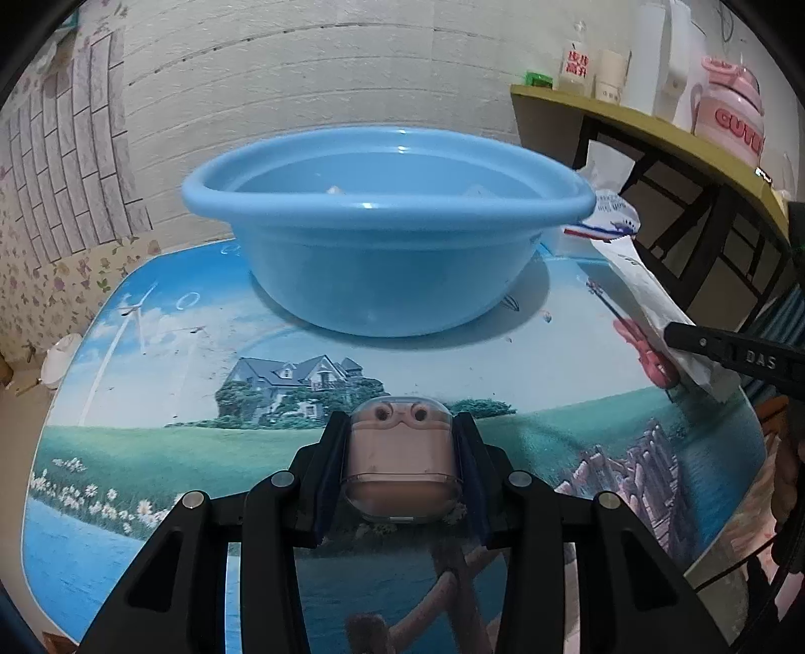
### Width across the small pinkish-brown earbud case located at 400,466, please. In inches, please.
1.4 inches

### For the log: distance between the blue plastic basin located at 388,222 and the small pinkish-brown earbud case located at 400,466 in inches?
2.9 inches

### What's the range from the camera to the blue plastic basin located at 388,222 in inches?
3.2 inches

